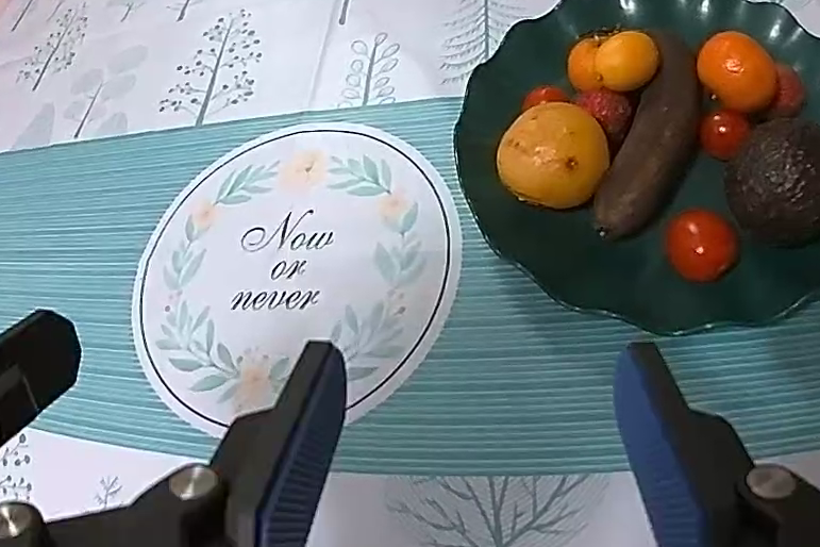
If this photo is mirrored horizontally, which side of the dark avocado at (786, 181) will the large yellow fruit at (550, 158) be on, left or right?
Right.
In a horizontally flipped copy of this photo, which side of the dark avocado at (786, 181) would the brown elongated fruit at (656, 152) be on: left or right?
Right.
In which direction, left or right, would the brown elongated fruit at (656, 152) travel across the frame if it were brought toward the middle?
Left.
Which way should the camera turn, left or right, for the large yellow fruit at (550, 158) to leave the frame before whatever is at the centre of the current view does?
Left.
